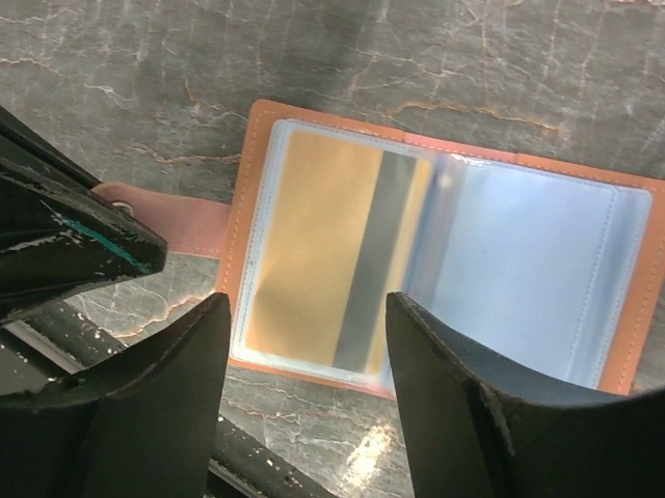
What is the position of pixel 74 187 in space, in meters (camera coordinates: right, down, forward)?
(-0.070, -0.017, 0.117)

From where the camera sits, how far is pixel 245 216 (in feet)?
0.581

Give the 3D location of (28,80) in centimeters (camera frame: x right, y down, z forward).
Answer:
(-14.0, -7.8, 19.9)

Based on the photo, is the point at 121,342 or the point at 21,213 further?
the point at 121,342

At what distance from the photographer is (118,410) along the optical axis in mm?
62

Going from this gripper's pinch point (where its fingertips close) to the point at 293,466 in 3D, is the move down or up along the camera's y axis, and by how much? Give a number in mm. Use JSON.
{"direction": "down", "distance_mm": 78}

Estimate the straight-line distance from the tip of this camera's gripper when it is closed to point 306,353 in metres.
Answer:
0.039

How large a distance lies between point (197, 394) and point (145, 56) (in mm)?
155

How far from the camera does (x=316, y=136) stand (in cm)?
17.1

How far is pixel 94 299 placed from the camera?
20.2 centimetres

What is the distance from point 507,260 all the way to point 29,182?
155 mm

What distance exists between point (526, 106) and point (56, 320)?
0.752ft

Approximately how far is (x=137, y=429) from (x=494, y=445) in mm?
53

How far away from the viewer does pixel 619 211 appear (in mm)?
167

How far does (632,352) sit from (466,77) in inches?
4.72

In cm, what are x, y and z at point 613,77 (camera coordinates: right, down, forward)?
(10.1, -6.2, 16.5)

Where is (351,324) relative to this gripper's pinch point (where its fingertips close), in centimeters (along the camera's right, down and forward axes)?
(1.6, 1.2, 2.8)

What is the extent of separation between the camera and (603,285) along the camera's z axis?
168 mm

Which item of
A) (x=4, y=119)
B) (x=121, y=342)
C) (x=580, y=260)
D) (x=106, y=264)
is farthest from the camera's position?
(x=121, y=342)

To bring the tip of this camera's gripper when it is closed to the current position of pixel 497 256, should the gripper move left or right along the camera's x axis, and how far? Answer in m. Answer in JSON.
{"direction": "right", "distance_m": 0.070}

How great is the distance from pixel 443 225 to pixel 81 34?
0.585ft

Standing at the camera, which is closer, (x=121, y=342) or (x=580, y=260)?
(x=580, y=260)

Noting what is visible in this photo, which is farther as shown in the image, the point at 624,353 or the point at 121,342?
the point at 121,342

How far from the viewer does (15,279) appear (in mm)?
120

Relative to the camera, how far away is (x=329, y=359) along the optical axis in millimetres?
180

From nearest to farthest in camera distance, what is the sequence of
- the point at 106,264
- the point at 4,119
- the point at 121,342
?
the point at 4,119
the point at 106,264
the point at 121,342

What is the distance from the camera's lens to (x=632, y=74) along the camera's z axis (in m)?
0.164
